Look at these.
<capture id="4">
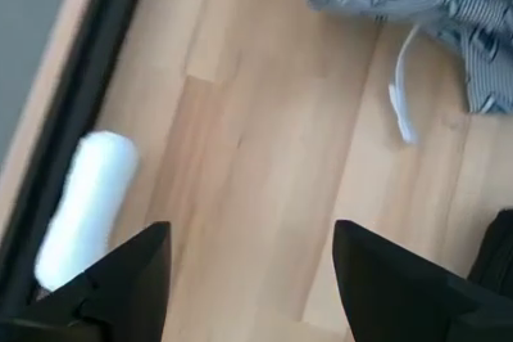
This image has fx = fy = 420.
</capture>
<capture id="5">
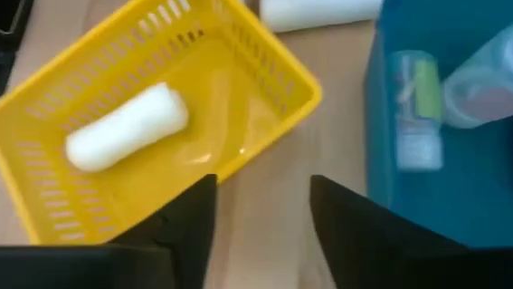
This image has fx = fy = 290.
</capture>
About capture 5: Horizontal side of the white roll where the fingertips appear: right
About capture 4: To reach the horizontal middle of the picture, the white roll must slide right.
